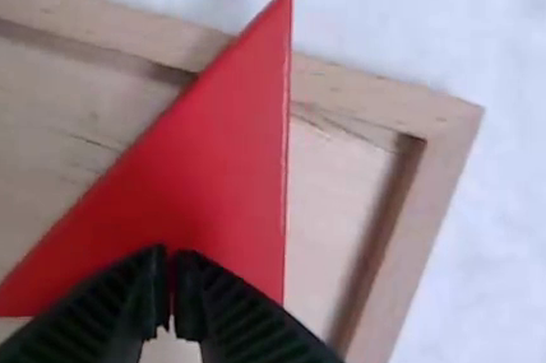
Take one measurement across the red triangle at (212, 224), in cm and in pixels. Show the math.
Actual size: about 4.8 cm
Opposite edges: (130, 146), (284, 293)
Apparent size = sqrt((284 - 130)^2 + (293 - 146)^2) = 213 px
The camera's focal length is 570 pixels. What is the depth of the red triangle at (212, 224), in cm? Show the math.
Distance from the camera = focal length * actual size / apparent size = 570 * 4.8 / 213 = 12.8 cm
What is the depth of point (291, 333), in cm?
9.8
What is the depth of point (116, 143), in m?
0.13
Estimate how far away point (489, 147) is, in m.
0.13
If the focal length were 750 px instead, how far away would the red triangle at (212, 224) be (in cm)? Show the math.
Distance from the camera = focal length * actual size / apparent size = 750 * 4.8 / 213 = 16.9 cm
